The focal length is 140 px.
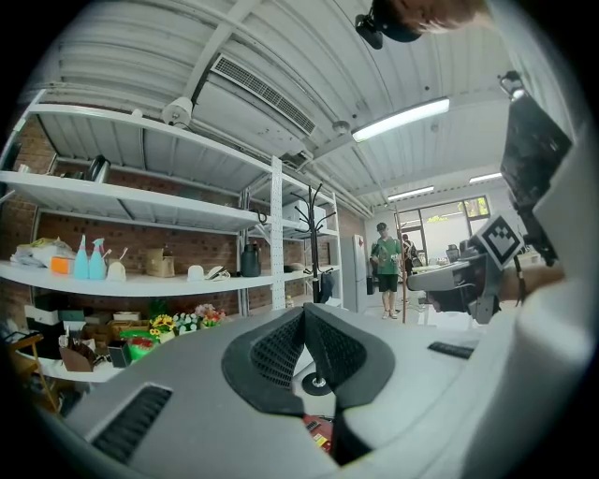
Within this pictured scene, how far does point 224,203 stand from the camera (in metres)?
1.35

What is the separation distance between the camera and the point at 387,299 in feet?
7.51

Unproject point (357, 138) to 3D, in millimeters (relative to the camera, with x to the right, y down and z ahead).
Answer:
(655, -1223, 1438)

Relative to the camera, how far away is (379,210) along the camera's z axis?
4981 millimetres

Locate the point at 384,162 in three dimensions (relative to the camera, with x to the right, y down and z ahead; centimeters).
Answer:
(165.7, -158.5, 244.3)

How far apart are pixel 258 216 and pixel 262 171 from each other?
455 mm

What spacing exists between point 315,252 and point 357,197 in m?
3.51

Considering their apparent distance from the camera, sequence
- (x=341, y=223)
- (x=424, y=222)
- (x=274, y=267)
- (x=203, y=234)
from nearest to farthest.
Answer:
1. (x=274, y=267)
2. (x=203, y=234)
3. (x=341, y=223)
4. (x=424, y=222)

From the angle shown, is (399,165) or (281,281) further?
(399,165)

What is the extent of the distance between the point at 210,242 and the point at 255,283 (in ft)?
2.46

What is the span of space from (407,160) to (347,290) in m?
2.90

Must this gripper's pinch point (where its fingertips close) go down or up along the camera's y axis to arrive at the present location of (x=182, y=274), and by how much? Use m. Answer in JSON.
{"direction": "down", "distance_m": 0.224}

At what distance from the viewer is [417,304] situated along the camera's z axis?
239.2 centimetres

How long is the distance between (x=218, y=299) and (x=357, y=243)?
235.3 cm

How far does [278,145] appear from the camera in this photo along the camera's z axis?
1.61m

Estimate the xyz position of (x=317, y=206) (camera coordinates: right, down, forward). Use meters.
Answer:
(0.209, -0.472, 1.944)

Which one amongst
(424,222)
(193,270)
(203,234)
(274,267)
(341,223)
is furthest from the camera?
(424,222)

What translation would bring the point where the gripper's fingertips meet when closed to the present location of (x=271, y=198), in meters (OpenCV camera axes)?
(-0.242, -0.365, 0.926)

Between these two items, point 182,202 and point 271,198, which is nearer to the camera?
point 182,202

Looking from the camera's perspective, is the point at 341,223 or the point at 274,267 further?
the point at 341,223

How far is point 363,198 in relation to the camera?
4263mm

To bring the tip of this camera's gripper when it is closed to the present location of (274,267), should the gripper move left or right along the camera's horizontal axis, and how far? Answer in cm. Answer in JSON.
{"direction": "left", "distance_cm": 20.6}

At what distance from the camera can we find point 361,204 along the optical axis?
371.9 centimetres

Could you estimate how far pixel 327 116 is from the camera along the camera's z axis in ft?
4.94

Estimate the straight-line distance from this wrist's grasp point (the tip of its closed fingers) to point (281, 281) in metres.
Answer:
0.94

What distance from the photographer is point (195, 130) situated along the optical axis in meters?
1.09

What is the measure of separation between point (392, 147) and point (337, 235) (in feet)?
6.46
